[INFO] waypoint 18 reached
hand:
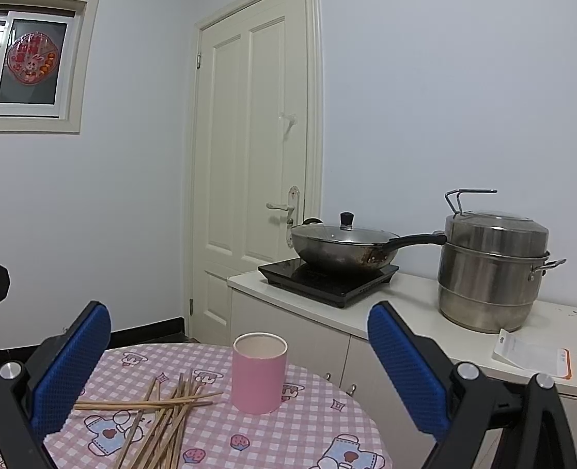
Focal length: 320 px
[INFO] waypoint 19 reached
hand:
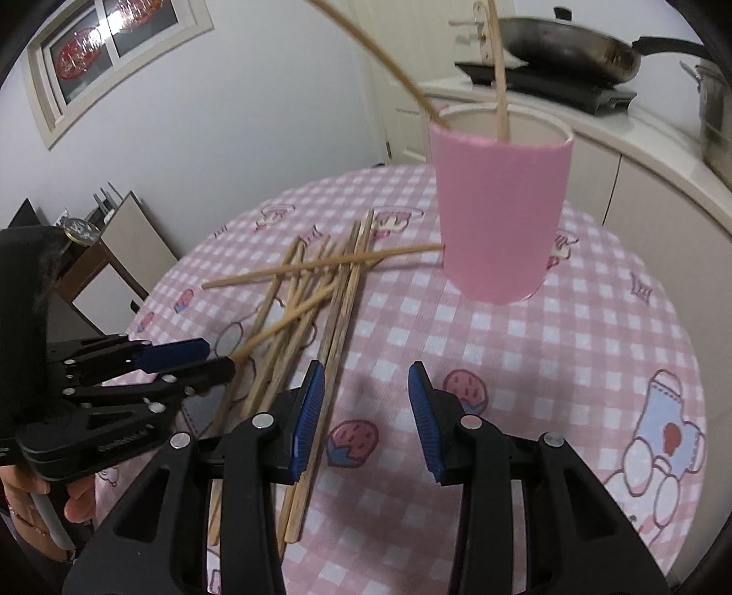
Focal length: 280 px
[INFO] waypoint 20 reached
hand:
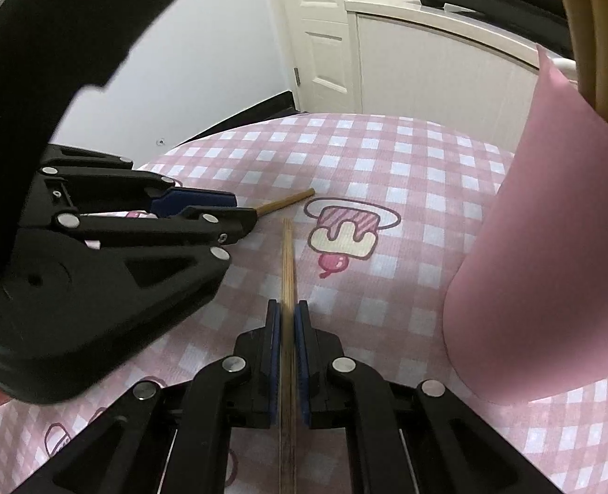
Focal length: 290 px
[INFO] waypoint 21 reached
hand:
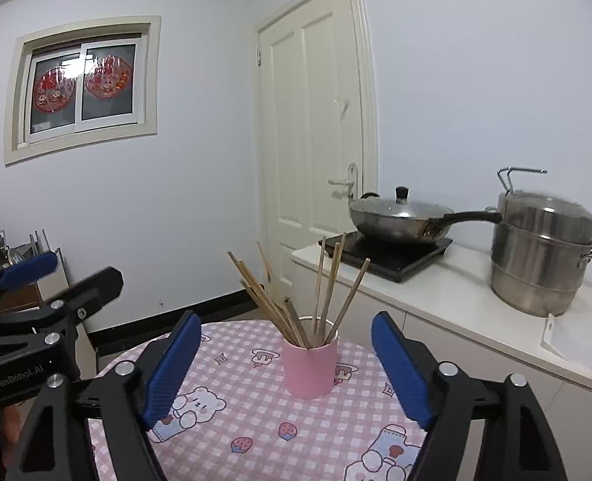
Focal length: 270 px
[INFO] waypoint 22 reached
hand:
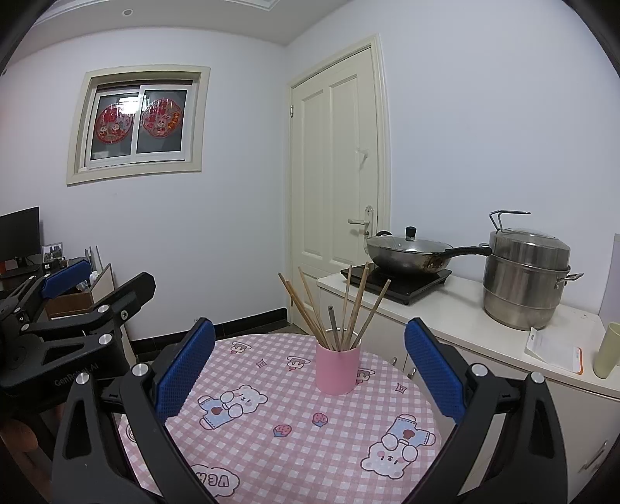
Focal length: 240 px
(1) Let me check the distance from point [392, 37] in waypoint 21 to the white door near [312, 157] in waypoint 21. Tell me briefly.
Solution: Roughly 697 mm.
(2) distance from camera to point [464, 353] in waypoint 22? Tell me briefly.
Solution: Roughly 407 mm.
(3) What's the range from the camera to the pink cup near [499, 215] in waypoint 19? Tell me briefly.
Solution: Its depth is about 119 mm.
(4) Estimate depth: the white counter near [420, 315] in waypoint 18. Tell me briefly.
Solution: About 661 mm.
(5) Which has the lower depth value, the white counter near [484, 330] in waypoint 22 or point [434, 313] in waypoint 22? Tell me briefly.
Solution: It looks like the white counter near [484, 330] in waypoint 22 is nearer.
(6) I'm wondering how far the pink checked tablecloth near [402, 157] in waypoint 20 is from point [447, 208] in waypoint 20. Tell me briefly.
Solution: Just about 48 mm.
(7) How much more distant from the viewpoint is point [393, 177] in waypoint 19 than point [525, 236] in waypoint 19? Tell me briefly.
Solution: 173 mm.
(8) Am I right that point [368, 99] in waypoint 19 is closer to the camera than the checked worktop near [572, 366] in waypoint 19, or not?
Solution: No
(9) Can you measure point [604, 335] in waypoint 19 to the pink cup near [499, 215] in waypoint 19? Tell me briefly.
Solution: Straight line: 107 mm.
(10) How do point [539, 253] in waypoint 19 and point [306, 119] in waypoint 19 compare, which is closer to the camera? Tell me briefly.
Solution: Point [539, 253] in waypoint 19 sits closer.
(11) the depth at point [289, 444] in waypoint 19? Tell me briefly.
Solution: Looks like 69 mm.
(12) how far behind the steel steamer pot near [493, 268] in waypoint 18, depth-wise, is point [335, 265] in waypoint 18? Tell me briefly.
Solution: Just about 244 mm.
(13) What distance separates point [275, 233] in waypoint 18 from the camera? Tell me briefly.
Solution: Depth: 1358 mm.
